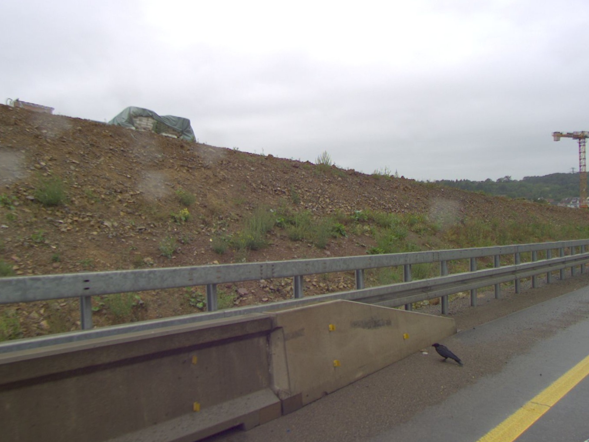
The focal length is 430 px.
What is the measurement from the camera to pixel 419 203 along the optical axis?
23654 millimetres

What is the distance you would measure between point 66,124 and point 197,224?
5619mm

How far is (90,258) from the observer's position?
7.74m

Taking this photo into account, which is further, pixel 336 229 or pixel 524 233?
pixel 524 233

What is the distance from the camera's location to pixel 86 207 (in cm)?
939

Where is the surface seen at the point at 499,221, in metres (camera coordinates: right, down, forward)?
(12.56, 0.03, 28.14)

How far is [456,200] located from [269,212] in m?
19.8

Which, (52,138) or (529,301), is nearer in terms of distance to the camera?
(529,301)

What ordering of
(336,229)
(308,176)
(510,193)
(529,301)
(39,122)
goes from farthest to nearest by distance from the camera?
(510,193)
(308,176)
(336,229)
(39,122)
(529,301)

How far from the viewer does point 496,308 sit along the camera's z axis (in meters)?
8.57

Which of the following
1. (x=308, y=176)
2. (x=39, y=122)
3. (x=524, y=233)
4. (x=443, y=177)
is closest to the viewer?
(x=39, y=122)

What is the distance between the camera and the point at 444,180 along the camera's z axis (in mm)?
31061

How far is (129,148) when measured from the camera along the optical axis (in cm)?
1339

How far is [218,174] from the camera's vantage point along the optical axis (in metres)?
14.8

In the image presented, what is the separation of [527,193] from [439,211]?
73.3 ft

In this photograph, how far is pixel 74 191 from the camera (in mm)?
9806

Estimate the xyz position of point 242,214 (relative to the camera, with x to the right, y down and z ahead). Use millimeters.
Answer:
(-1572, -195, 12884)

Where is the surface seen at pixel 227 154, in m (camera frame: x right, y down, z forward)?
(-2.70, -2.56, 17.22)

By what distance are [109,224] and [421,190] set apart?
20681mm

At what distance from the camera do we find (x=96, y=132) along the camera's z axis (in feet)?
43.7

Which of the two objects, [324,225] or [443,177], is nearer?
[324,225]

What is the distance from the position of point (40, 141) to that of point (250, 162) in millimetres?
8079

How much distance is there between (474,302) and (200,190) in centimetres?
803
